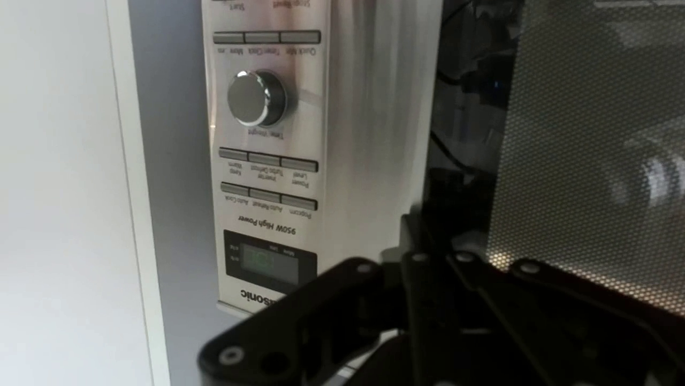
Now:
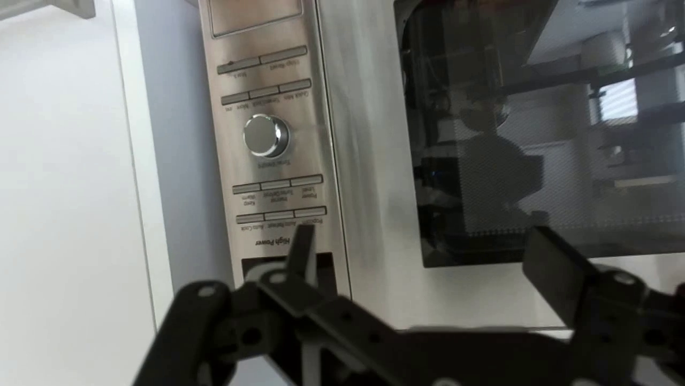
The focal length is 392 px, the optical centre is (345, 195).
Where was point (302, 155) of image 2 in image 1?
[297, 131]
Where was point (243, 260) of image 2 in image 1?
[225, 232]
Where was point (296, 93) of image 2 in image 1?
[301, 48]
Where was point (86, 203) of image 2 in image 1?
[75, 126]
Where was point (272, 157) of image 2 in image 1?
[263, 126]
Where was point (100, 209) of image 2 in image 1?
[87, 137]
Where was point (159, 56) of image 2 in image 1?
out of view
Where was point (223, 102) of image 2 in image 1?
[216, 39]
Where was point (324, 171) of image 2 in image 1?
[320, 157]
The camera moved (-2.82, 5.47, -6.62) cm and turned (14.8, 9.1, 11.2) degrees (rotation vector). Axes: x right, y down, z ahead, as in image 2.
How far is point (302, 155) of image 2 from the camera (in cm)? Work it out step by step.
In image 1: (297, 131)
Lens distortion: small
Corrected for the turn = (297, 131) rotated by (-14.8, -9.1, -11.2) degrees = (231, 249)
Parallax in y = 249 - 155 = 94 px
Pixels from centre = 249 - 195 = 54 px
Depth = (focal length × move down - pixels from centre × move ahead) / parallax = (392 × 5.47 - 54 × (-6.62)) / 94 = (2144.24 - (-357.48)) / 94 = 2501.72 / 94 = 26.6 cm
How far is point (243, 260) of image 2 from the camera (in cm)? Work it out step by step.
In image 1: (225, 232)
Lens distortion: small
Corrected for the turn = (225, 232) rotated by (-14.8, -9.1, -11.2) degrees = (163, 378)
Parallax in y = 378 - 260 = 118 px
Pixels from centre = 378 - 195 = 183 px
Depth = (focal length × move down - pixels from centre × move ahead) / parallax = (392 × 5.47 - 183 × (-6.62)) / 118 = (2144.24 - (-1211.46)) / 118 = 3355.7 / 118 = 28.4 cm
